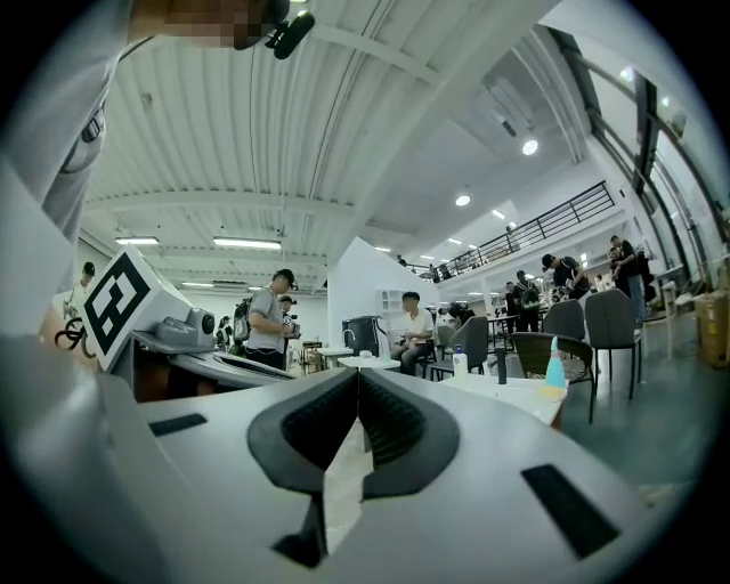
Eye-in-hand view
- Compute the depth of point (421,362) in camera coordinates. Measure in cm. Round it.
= 179
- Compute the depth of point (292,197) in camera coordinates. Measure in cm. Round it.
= 211
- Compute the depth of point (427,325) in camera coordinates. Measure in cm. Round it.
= 203
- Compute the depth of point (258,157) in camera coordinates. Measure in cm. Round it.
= 145
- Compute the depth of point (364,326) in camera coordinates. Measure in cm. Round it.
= 306
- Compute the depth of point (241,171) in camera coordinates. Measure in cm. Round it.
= 156
